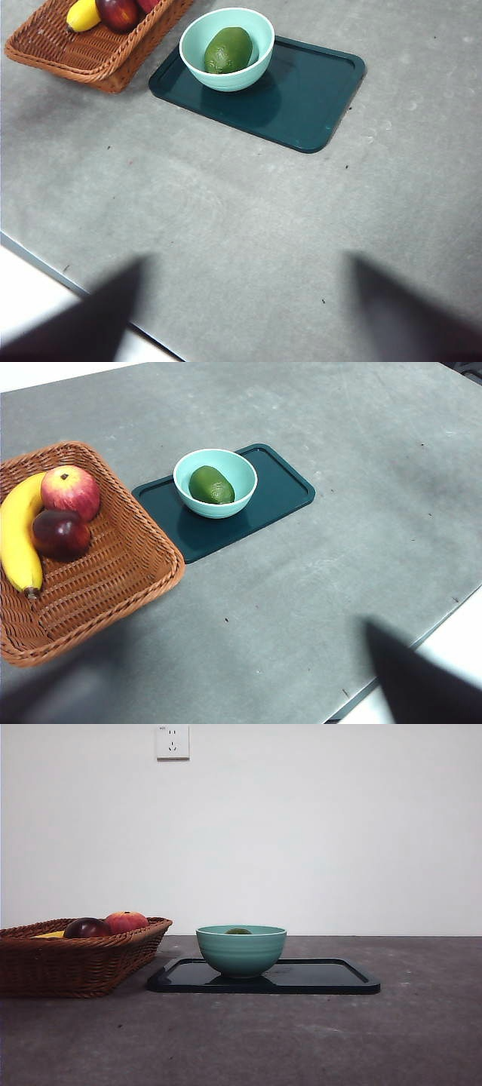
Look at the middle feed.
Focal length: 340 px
The pale green bowl near (238, 472) — how wide is it in reality in cm?
Answer:
Looks like 12.1 centimeters.
In terms of distance to the camera, which is greater: the wicker basket near (113, 565) or the pale green bowl near (238, 472)?
Answer:
The pale green bowl is the more distant one.
distance camera the banana near (19, 543)
Give it in cm.
Answer:
I'd estimate 40.4 centimeters.
